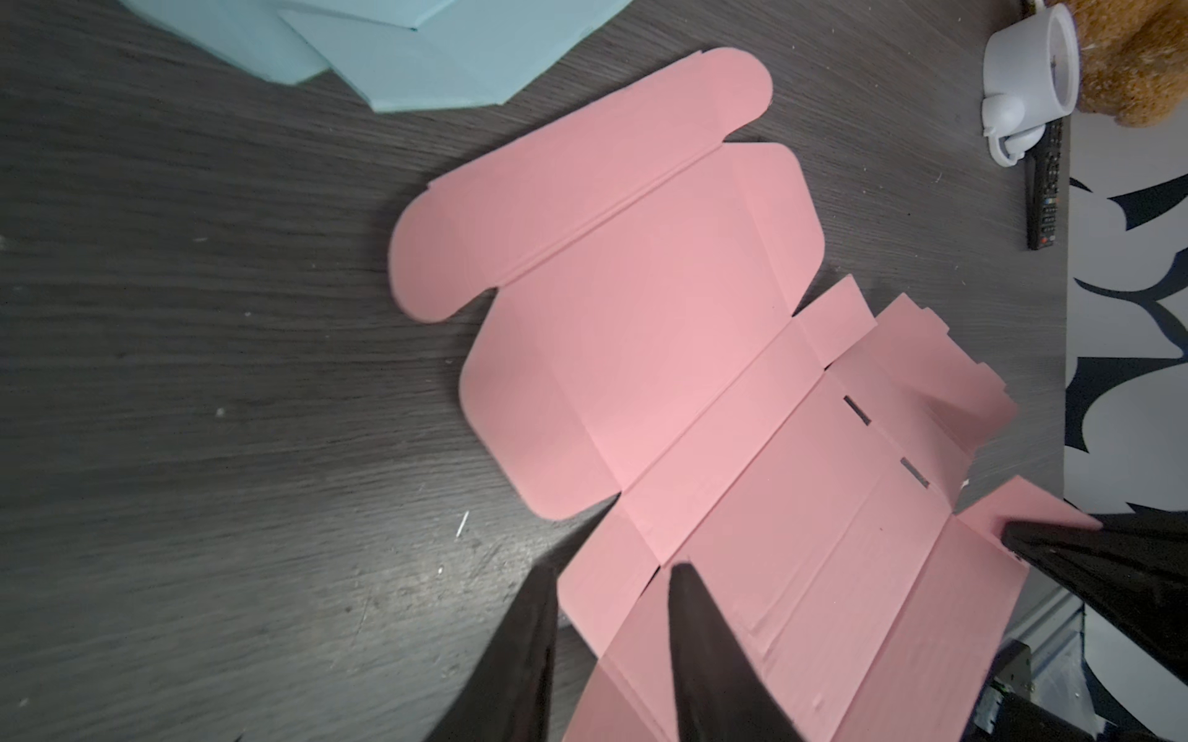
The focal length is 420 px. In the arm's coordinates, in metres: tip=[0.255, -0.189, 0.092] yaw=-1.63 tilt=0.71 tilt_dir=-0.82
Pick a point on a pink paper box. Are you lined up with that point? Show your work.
Pink paper box: at (781, 436)
Where the gripper would land if it went straight down: (503, 500)
Error right in the image ≈ 0.144 m
Error up in the image ≈ 0.014 m
Image right, in the arm's axes = (cos(yaw), sin(yaw)) = (cos(-1.63), sin(-1.63)) = (-0.059, -0.998)
Image up, in the arm's axes = (-sin(yaw), cos(yaw)) = (0.998, -0.059)
Move = error right × image right + error up × image up = 0.144 × (-0.059, -0.998) + 0.014 × (0.998, -0.059) = (0.005, -0.145) m
Target = tip + move = (0.255, -0.189) + (0.005, -0.145) = (0.260, -0.334) m
Distance to move = √(0.005² + (-0.145)²) = 0.145 m
Lined up (within 0.02 m)? 0.145 ≥ 0.02, so no
